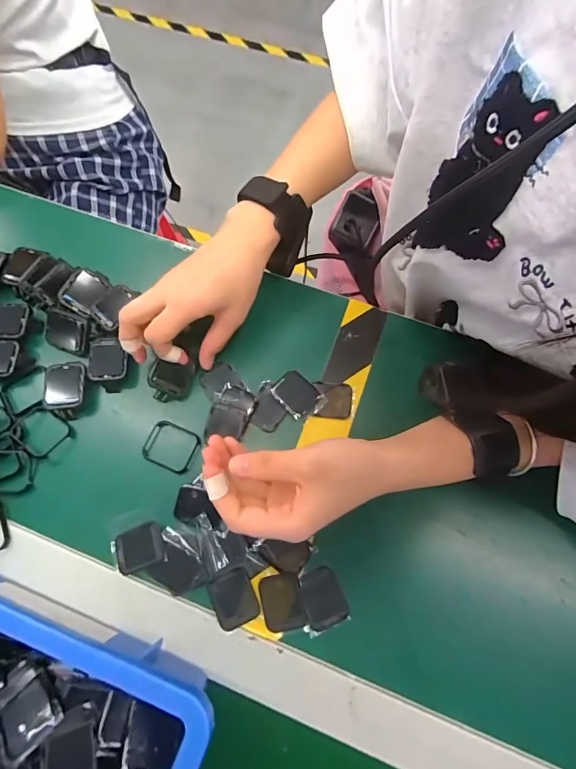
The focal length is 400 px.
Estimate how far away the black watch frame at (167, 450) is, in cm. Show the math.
Edges: (147, 436), (193, 458)
True span ≈ 4.4 cm
Span in pixels = √((193 − 147)² + (458 − 436)²) = 51 px
Distance from the camera = focal length × true span / span in pixels = 400 × 4.4 / 51 = 34.5 cm
